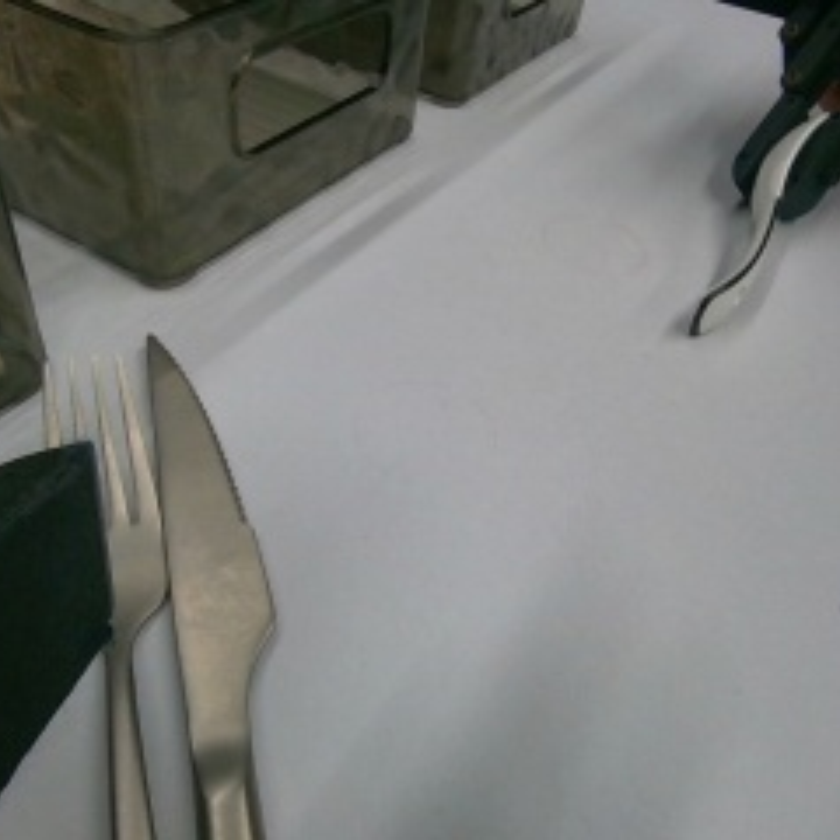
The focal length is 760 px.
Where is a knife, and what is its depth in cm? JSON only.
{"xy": [222, 589], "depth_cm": 16.8}
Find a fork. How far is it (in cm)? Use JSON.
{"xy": [134, 526], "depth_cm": 17.8}
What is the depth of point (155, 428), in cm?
19.6
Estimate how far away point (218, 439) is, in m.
0.20
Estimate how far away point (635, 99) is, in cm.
37.8
